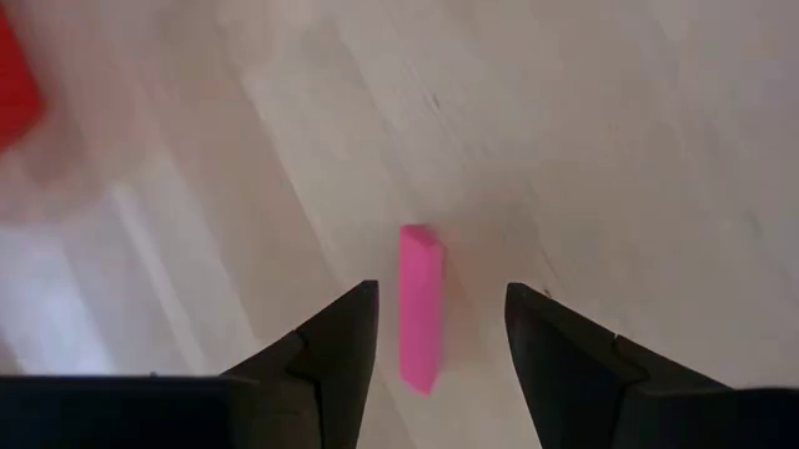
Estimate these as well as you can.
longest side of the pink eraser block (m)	0.063
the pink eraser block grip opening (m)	0.016
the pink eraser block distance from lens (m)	0.145
